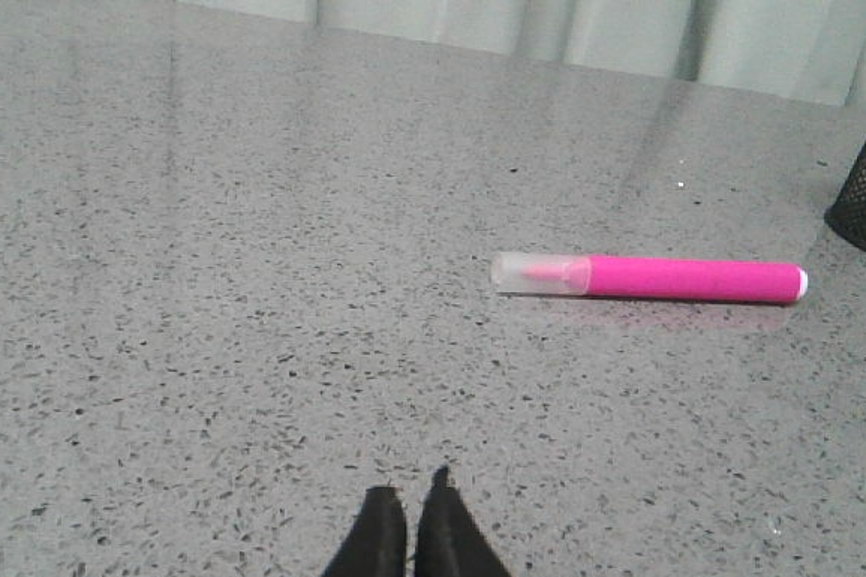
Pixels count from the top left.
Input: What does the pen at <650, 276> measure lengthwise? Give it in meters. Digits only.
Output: 0.133
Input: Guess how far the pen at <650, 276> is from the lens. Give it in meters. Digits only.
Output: 0.289
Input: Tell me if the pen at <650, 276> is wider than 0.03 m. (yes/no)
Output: no
